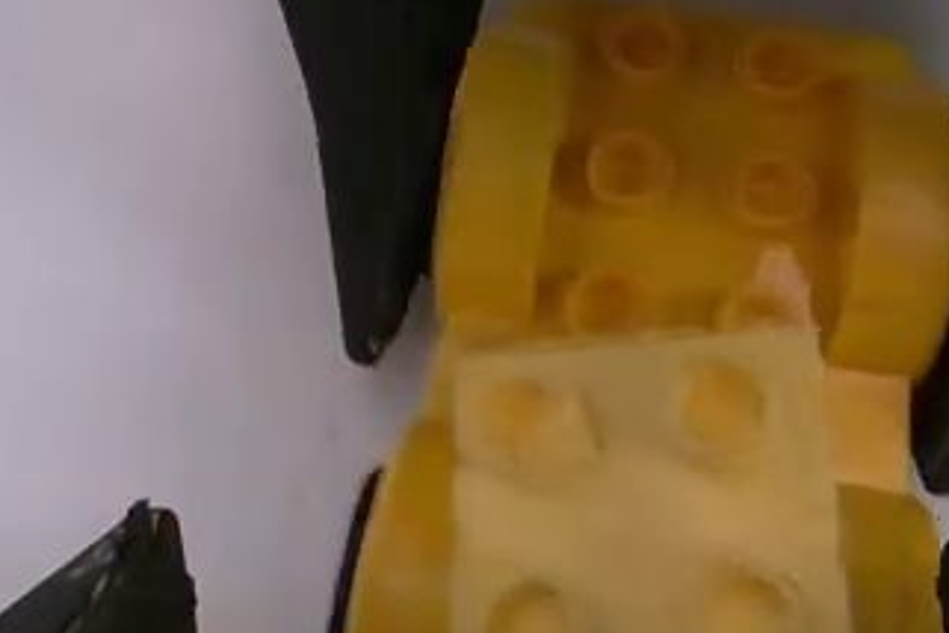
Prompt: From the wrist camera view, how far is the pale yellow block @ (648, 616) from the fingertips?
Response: Around 9 millimeters to the pale yellow block @ (648, 616).

